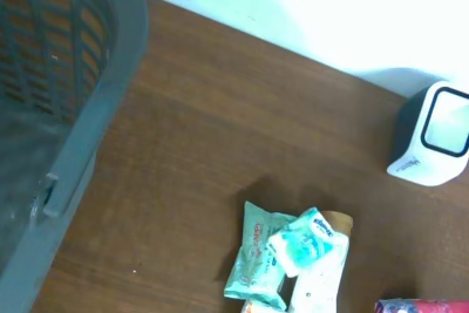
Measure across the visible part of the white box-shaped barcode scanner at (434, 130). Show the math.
True size ≈ 14.1 cm
Opposite edges: (417, 183), (450, 84)
Size in the image = √((450 − 417)² + (183 − 84)²) = 104 px
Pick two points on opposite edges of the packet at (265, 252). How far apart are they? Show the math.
True size ≈ 11.3 cm
Opposite edges: (254, 300), (275, 213)
Size in the image = √((275 − 254)² + (300 − 213)²) = 89 px
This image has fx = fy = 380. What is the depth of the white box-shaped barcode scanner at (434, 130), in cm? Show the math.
Depth = focal length × true size ÷ size in the image = 380 × 14.1 ÷ 104 = 51.5 cm
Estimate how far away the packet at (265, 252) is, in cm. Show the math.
Depth = focal length × true size ÷ size in the image = 380 × 11.3 ÷ 89 = 48.2 cm
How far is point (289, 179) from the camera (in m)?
0.538
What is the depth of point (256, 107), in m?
0.554
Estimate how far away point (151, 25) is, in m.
0.552
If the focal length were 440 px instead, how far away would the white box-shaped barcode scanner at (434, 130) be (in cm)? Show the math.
Depth = focal length × true size ÷ size in the image = 440 × 14.1 ÷ 104 = 59.7 cm
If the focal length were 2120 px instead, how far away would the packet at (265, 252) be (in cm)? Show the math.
Depth = focal length × true size ÷ size in the image = 2120 × 11.3 ÷ 89 = 269.2 cm
